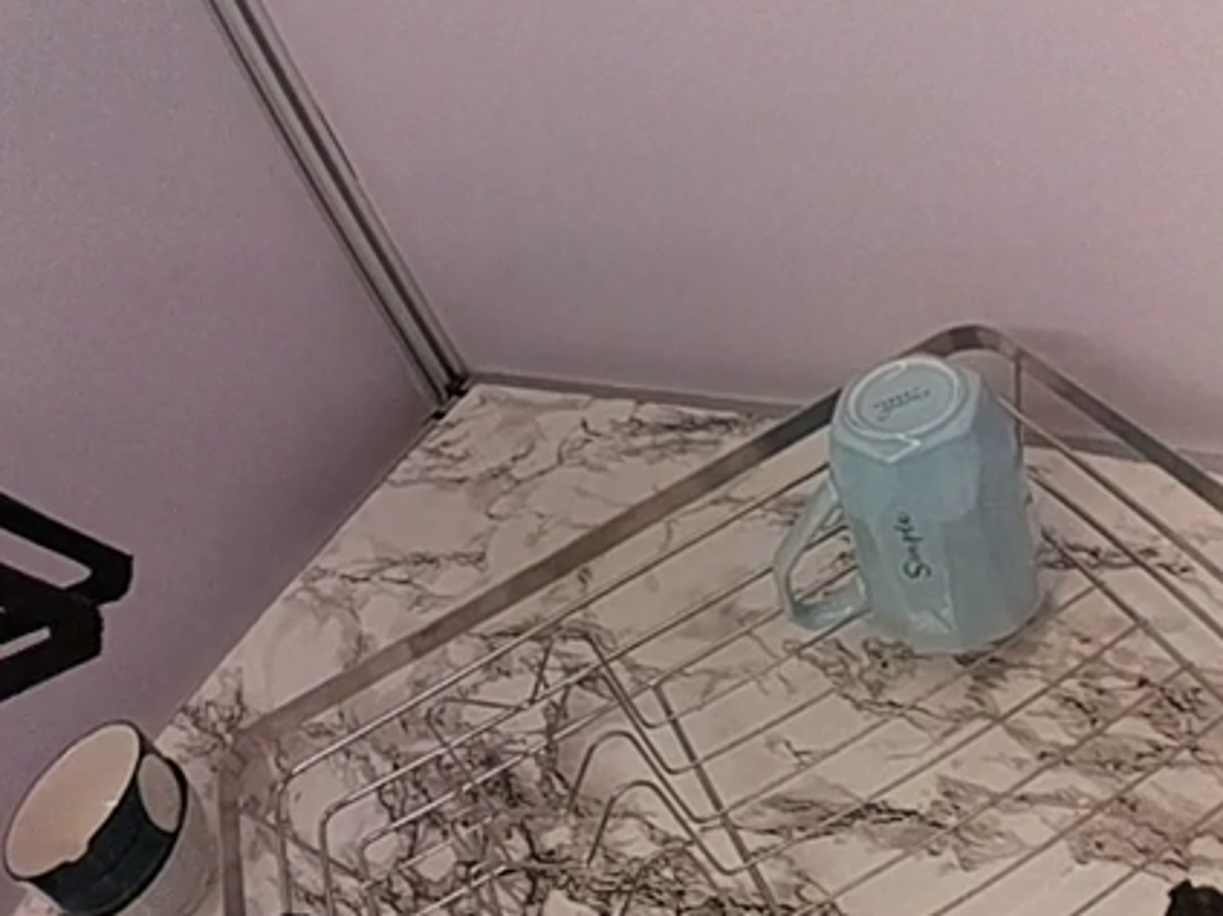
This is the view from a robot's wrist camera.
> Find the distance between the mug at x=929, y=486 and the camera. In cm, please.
around 36cm
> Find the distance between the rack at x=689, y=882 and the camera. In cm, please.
around 41cm
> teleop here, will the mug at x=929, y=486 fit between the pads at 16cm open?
yes
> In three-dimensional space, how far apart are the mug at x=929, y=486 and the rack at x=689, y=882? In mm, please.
around 199mm
